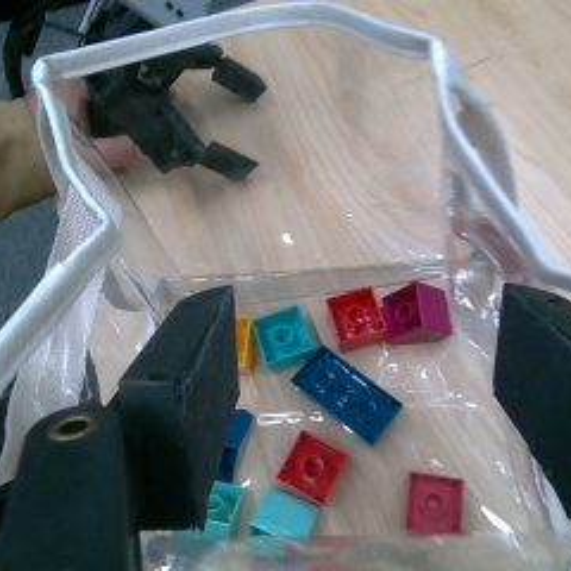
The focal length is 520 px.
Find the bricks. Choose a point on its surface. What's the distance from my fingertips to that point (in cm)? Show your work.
Where the fingertips would meet: pixel (366, 315), depth ≈ 11.2 cm
Bricks: pixel (346, 393), depth ≈ 32.1 cm
Forward = object depth - fingertip depth = 32.1 - 11.2 = 20.9 cm
Right of the fingertips ≈ 0.4 cm
Down from the fingertips ≈ 6.1 cm
Distance = √(forward² + right² + down²) = √(20.9² + 0.4² + 6.1²) = 21.8 cm
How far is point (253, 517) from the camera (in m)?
0.287
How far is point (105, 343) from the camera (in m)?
0.350
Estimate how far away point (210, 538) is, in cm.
28.0
